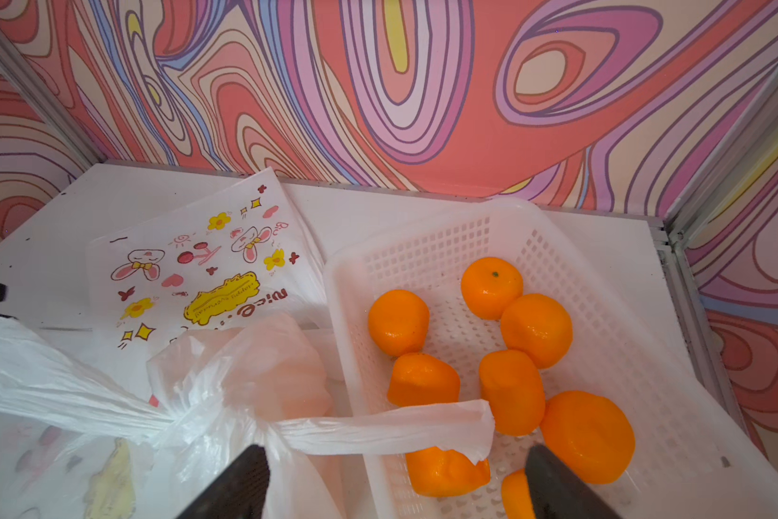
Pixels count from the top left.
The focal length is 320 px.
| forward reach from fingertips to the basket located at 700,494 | 88mm |
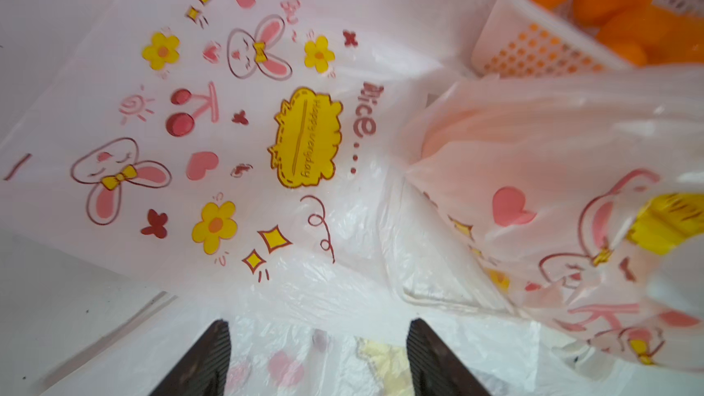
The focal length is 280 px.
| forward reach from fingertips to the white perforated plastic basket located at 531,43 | 220mm |
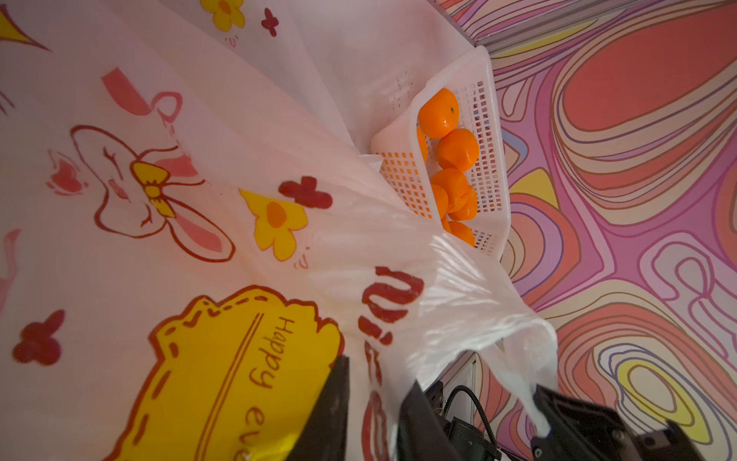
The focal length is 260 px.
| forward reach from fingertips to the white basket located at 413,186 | 257mm |
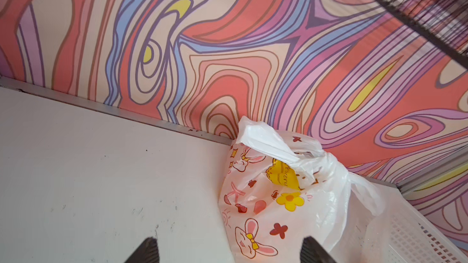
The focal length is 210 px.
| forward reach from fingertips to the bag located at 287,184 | 199mm |
